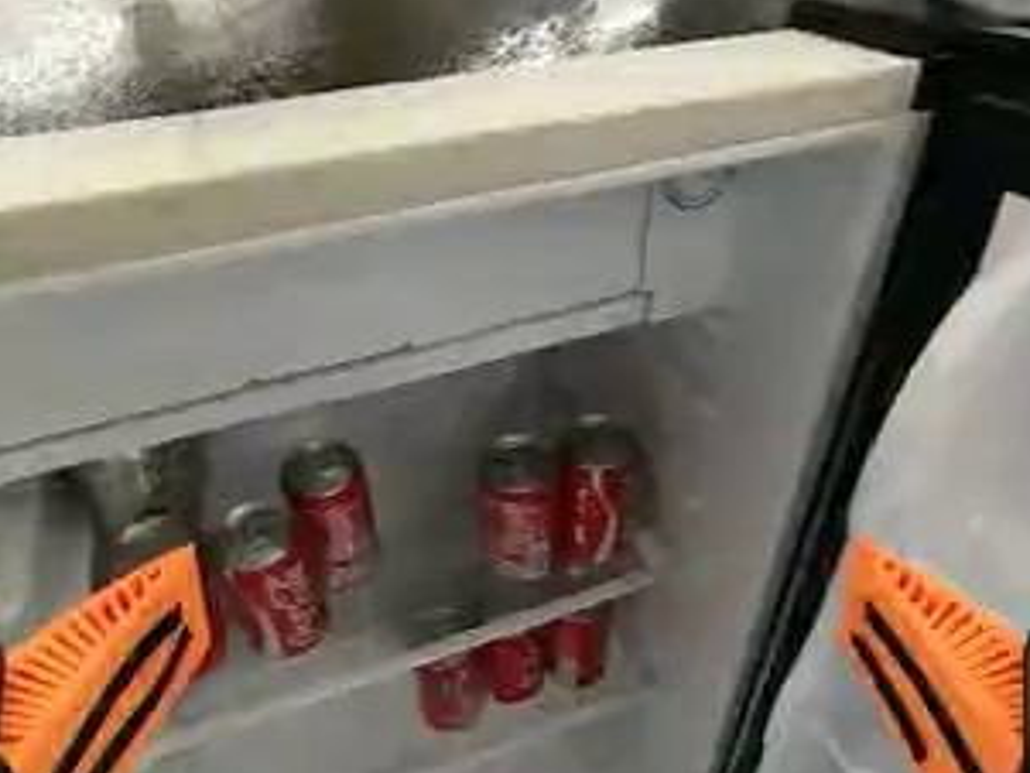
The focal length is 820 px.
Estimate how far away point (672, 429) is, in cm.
55.8
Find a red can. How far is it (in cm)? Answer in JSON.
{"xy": [265, 569], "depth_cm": 49.5}
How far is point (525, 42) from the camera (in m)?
0.31
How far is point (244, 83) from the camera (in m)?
0.28
